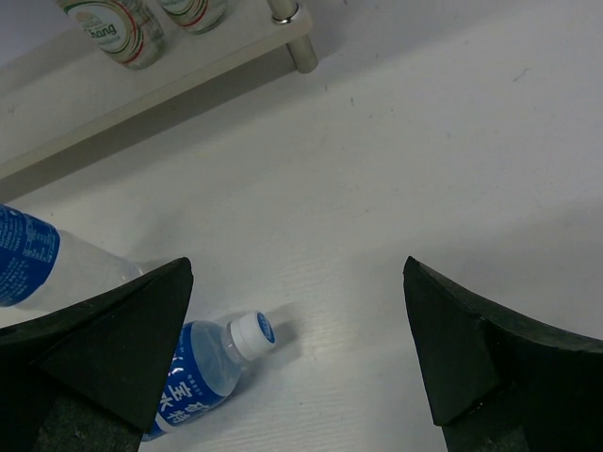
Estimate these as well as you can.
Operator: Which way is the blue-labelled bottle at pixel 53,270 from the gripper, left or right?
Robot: Left.
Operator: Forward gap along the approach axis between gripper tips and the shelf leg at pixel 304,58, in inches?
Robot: 11.7in.
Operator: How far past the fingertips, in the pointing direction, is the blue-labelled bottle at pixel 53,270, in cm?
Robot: 6.4cm.
